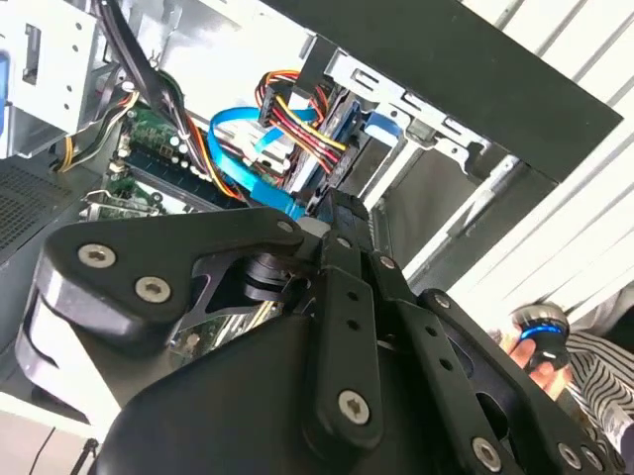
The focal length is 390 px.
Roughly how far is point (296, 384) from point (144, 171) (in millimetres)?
318

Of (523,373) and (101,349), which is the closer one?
(101,349)

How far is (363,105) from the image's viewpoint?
18.9cm

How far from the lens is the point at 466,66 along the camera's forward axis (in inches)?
6.18

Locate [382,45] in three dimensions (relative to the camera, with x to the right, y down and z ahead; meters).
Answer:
(0.027, -0.075, 0.155)

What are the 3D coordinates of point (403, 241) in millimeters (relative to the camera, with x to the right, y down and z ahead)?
(69, 6, 306)

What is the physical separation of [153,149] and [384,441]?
13.90 inches

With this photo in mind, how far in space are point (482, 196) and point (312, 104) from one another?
0.116 meters

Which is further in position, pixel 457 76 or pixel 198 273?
pixel 457 76

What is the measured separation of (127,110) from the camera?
1.118 ft

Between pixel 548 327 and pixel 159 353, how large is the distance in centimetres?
47.3

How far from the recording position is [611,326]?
698mm

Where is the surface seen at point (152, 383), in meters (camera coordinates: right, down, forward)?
(-0.029, 0.027, 0.069)

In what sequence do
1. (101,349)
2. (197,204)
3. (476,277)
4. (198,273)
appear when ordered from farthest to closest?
(476,277) → (197,204) → (198,273) → (101,349)

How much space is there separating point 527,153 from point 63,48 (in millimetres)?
215

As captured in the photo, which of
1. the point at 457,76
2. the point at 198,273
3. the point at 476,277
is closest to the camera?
the point at 198,273

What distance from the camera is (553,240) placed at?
0.403 m

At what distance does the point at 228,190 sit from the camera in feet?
1.100

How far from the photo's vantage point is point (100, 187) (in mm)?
385

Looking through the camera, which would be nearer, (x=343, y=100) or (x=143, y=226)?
(x=143, y=226)

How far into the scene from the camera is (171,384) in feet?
0.207

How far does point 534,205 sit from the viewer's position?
7.42 inches

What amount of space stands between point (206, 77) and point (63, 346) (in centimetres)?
31.5
